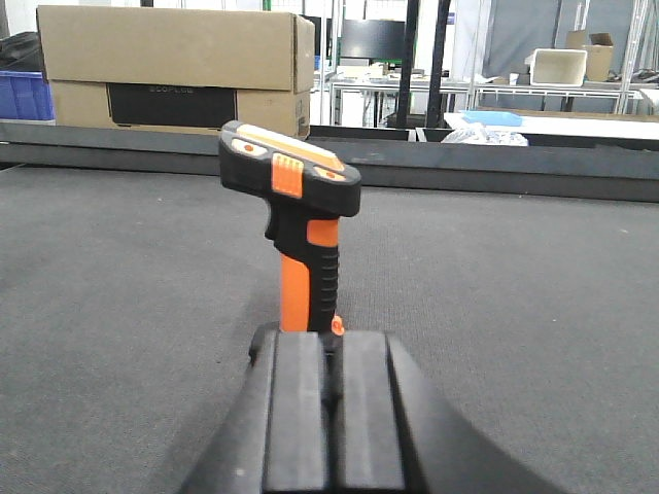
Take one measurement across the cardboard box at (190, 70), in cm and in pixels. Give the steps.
True size ≈ 50.0 cm
Opposite edges: (46, 66), (312, 75)
Size in pixels = √((312 - 46)² + (75 - 66)²) = 266 px
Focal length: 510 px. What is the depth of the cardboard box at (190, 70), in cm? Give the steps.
Distance from the camera = focal length · true size / size in pixels = 510 · 50.0 / 266 = 95.9 cm
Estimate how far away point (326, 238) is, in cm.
36.7
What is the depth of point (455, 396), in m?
0.37
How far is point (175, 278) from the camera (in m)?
0.55
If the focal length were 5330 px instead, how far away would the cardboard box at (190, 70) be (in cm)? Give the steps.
Distance from the camera = focal length · true size / size in pixels = 5330 · 50.0 / 266 = 1001.9 cm
